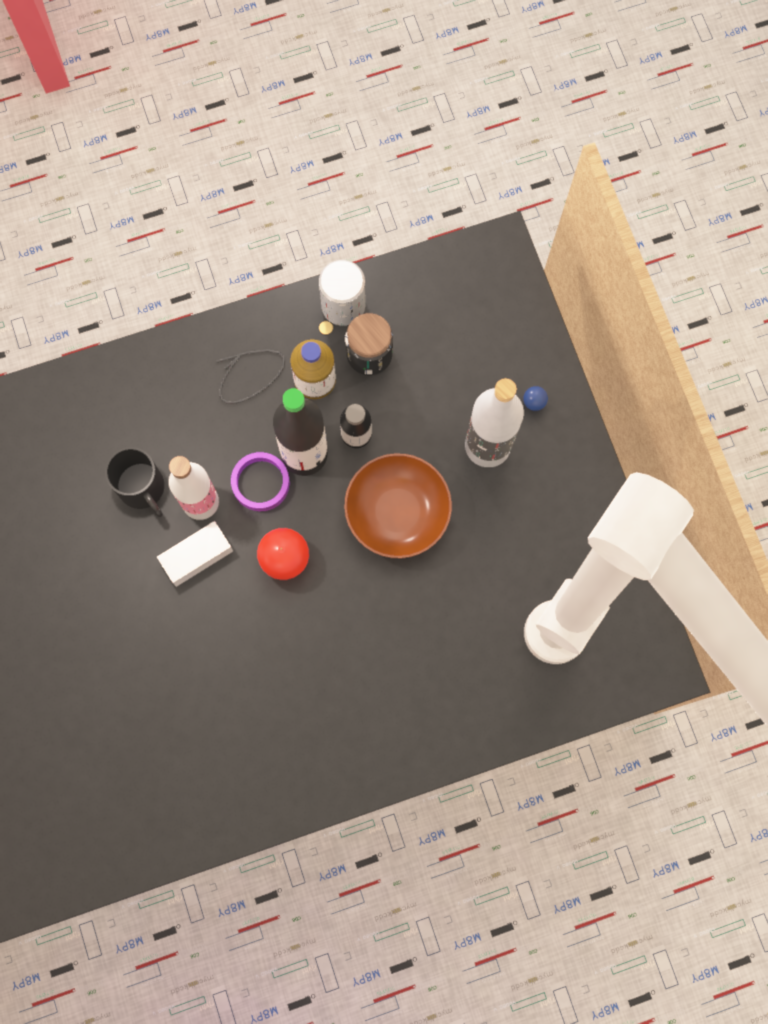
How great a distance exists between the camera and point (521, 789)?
289.6cm

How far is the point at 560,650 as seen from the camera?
80.70 inches

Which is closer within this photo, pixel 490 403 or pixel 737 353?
pixel 490 403

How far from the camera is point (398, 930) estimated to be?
2830 mm

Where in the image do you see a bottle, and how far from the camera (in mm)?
(192, 488), 1969 mm

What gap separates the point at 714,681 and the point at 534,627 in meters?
0.50

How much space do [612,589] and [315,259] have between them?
6.018 ft

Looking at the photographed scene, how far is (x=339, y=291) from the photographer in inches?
82.55

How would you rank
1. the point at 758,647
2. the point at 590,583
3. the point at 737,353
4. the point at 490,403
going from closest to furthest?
the point at 758,647
the point at 590,583
the point at 490,403
the point at 737,353

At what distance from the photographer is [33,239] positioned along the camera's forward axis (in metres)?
3.17

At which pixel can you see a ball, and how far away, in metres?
(535,398), 2.135 metres

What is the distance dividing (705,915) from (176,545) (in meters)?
1.52

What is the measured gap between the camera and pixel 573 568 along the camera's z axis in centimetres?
211.4

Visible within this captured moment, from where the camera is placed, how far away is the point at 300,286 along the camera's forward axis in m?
2.21

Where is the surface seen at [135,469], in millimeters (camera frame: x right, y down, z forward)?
(-406, -69, 2140)

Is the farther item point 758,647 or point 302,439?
point 302,439

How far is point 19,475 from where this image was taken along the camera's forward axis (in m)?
2.14

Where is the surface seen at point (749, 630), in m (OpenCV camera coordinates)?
(0.381, 0.124, 1.365)

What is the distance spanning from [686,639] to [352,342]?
2.341 feet
